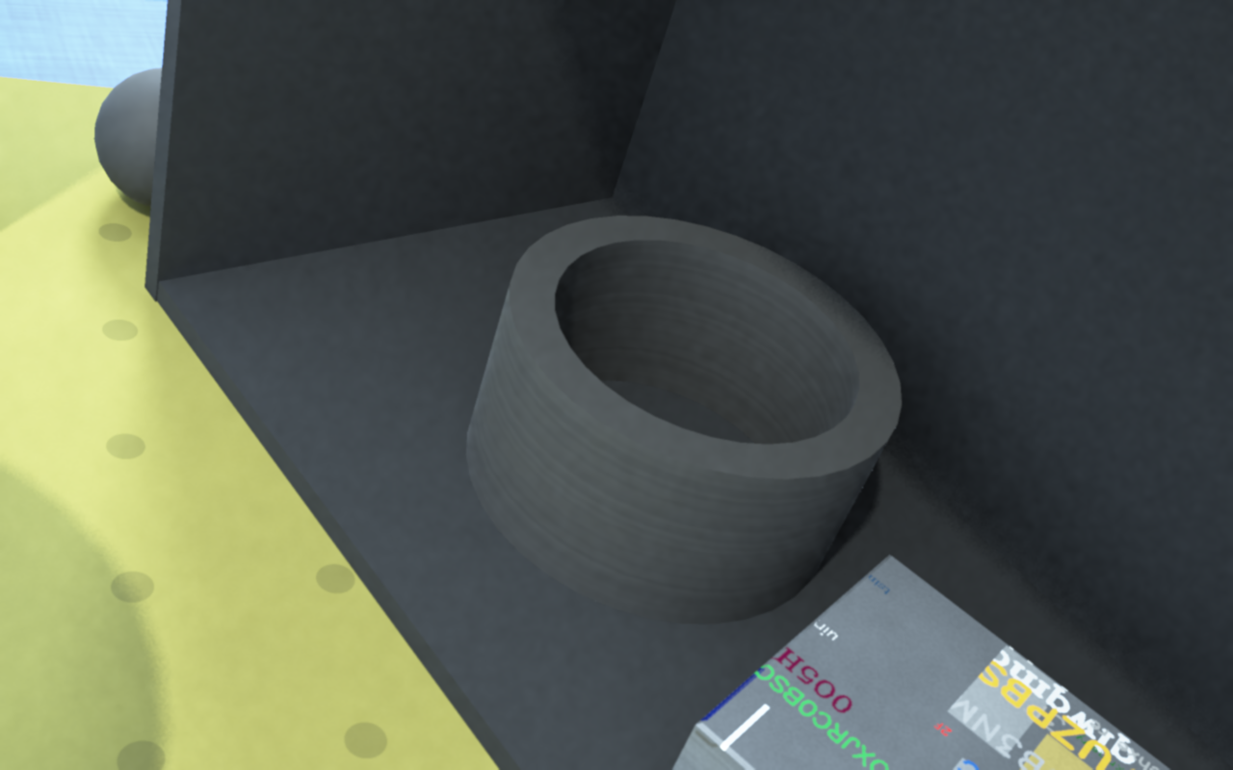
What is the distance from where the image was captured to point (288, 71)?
0.336 m

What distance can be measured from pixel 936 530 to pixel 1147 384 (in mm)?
71

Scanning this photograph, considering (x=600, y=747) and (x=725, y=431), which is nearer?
(x=600, y=747)

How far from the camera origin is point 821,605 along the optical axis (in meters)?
0.330

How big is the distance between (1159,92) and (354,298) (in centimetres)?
21.0

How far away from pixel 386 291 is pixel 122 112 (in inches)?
3.34

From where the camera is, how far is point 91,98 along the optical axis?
0.423 m

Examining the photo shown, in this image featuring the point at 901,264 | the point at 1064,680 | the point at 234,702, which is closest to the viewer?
the point at 234,702

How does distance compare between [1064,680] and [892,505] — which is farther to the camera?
[892,505]

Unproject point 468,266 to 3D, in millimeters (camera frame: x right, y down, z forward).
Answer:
(-44, -35, 399)

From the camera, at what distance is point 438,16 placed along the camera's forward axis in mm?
355

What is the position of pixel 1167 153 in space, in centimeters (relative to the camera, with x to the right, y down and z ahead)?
(12.5, -5.2, 30.4)

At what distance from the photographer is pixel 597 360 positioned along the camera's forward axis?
14.49 inches

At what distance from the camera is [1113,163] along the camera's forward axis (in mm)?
315

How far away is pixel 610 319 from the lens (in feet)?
1.178

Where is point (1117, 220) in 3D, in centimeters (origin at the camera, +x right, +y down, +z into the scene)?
(11.8, -3.9, 31.7)

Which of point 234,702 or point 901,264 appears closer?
point 234,702

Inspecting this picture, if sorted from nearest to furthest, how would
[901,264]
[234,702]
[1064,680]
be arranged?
[234,702]
[1064,680]
[901,264]

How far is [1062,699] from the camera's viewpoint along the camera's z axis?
11.33 inches

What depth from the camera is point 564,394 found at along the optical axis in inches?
11.31

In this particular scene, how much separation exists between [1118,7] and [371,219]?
0.676 feet

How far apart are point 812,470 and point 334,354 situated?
13.3 cm

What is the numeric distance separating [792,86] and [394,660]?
0.197m
